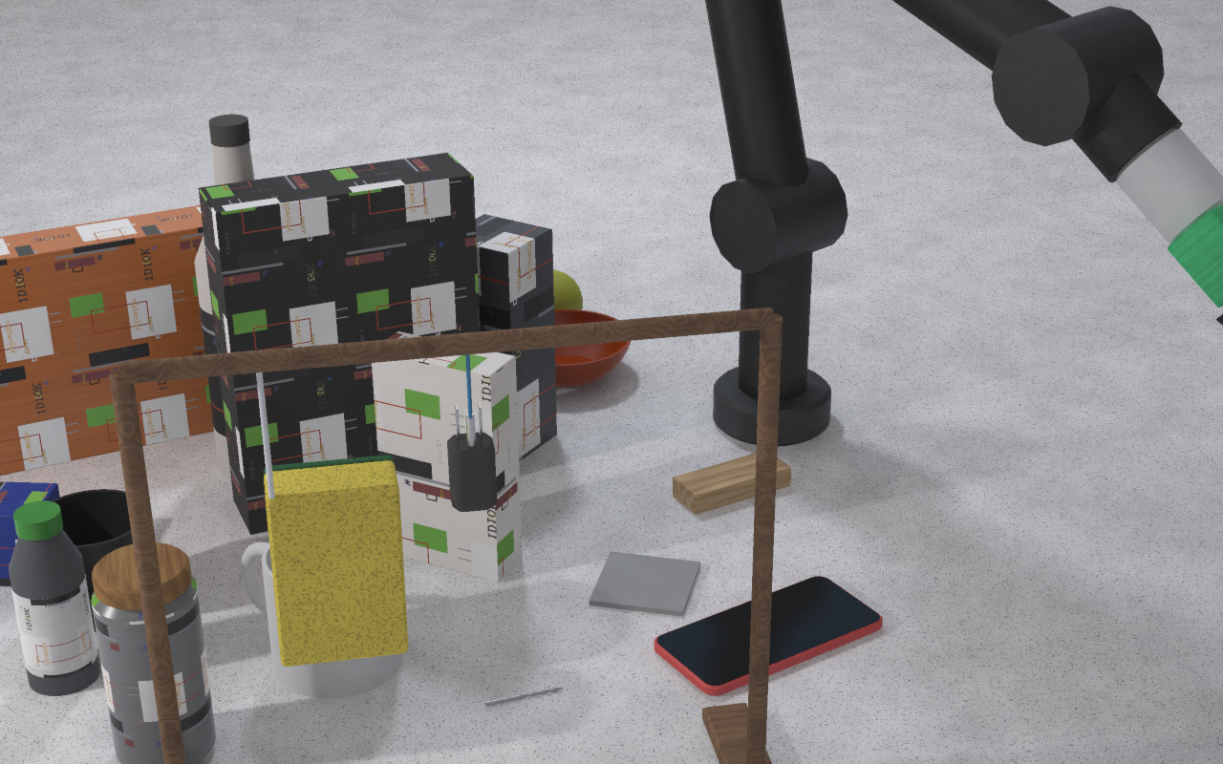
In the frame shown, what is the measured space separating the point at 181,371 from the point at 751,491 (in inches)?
25.14

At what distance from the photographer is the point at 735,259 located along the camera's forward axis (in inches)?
59.23

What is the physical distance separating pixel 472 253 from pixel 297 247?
13.9cm

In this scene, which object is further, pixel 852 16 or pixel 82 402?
pixel 852 16

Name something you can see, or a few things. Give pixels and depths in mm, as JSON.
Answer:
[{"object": "plug", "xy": [472, 467], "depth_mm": 992}, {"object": "sponge", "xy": [337, 560], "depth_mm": 1007}]

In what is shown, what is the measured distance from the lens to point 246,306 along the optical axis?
134.6 centimetres

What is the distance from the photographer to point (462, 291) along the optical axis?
1.413 metres

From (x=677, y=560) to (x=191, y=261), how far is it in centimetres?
48.4

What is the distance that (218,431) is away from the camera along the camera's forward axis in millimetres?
1495

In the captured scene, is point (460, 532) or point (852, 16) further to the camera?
point (852, 16)

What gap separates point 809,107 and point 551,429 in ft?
3.254

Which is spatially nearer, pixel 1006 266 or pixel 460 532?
pixel 460 532

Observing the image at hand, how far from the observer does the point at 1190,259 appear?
1.165 meters

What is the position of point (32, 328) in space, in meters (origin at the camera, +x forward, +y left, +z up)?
(1.476, 0.472, 0.044)

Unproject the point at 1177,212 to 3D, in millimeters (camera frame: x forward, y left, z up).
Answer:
(1174, -367, 110)

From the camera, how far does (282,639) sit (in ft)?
3.354

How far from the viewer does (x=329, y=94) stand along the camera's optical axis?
8.136 feet

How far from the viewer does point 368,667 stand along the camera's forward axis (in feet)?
4.037
